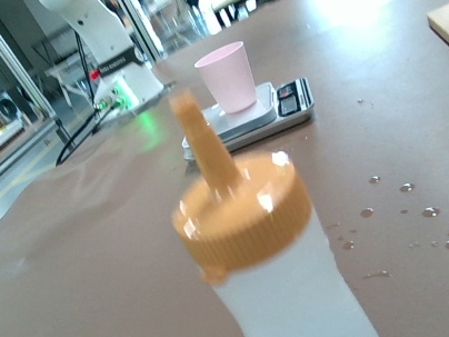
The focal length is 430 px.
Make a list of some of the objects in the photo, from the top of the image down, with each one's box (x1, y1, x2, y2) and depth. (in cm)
1. pink cup: [194, 41, 257, 113], 60.0 cm
2. digital kitchen scale: [182, 78, 315, 161], 61.6 cm

